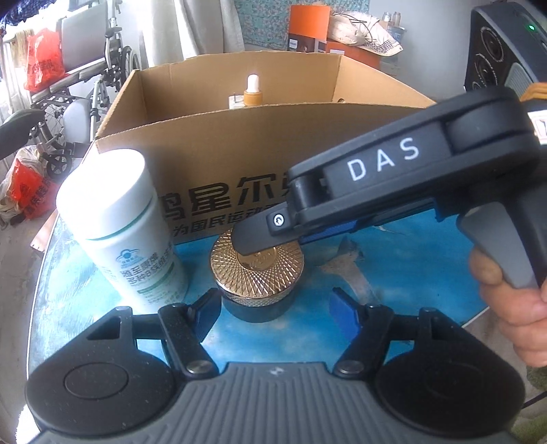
**Question:** Where in the image do you see a gold patterned lid, and how far from the camera (in centimetres)?
**Answer:** (x=256, y=270), 14.2 cm

